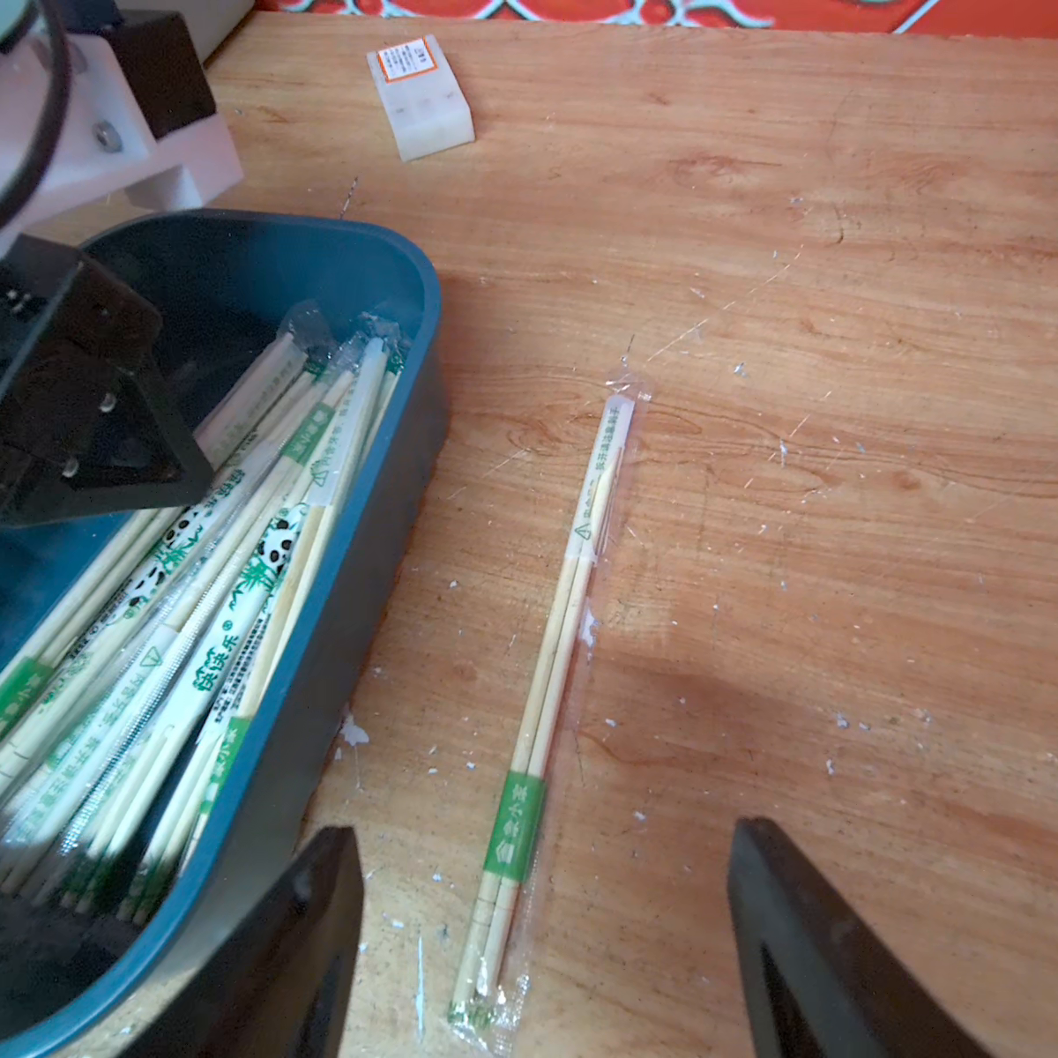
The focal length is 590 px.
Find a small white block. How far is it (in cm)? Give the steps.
Position in the image: (418, 90)
Endpoints: (385, 109), (458, 84)
Apparent size = sqrt((458 - 385)^2 + (109 - 84)^2) = 77 px
Physical size: about 4.8 cm
Depth = focal length * physical size / apparent size = 590 * 4.8 / 77 = 36.8 cm
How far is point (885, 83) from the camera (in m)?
0.366
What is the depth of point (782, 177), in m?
0.330
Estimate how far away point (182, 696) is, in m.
0.205
